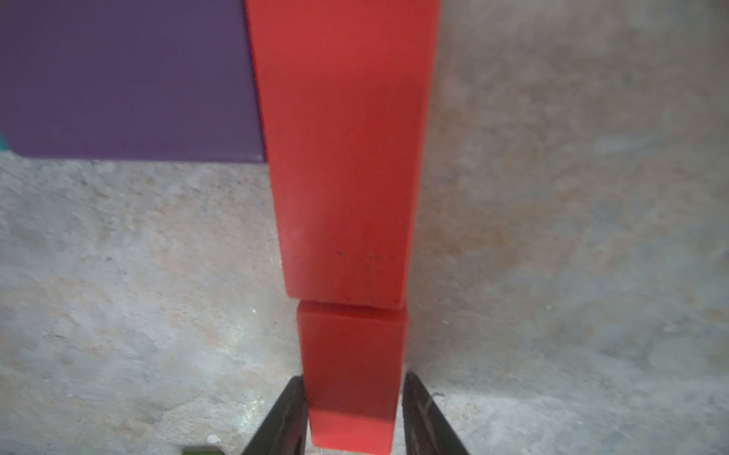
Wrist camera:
[request] Closer to the TCP: the short red block at [352, 342] or the purple block at [126, 78]?
[reply] The short red block.
